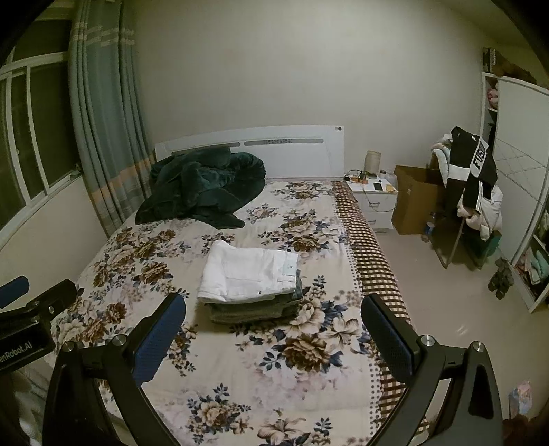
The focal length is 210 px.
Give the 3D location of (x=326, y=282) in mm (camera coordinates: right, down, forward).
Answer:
(253, 288, 982)

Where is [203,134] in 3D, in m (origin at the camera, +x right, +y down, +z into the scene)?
(-0.731, -0.922, 1.966)

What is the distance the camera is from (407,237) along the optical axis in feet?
6.721

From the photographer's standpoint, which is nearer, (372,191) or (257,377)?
(257,377)

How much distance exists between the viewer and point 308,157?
2.061 m

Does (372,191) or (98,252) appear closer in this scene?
(98,252)

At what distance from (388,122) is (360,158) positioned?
0.539m

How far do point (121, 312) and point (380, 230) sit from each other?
238.9 centimetres

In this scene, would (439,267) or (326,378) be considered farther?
(439,267)

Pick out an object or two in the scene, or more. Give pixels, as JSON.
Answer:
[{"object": "wardrobe", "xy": [516, 172]}]

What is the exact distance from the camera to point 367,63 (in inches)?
60.21

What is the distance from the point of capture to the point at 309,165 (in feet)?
6.889

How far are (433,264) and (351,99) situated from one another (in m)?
1.859

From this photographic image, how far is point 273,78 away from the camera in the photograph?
1.684 metres

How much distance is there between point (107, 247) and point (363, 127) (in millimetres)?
2619

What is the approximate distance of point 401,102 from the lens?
1711 mm

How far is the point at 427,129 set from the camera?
5.997ft

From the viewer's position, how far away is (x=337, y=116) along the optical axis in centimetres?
187.0
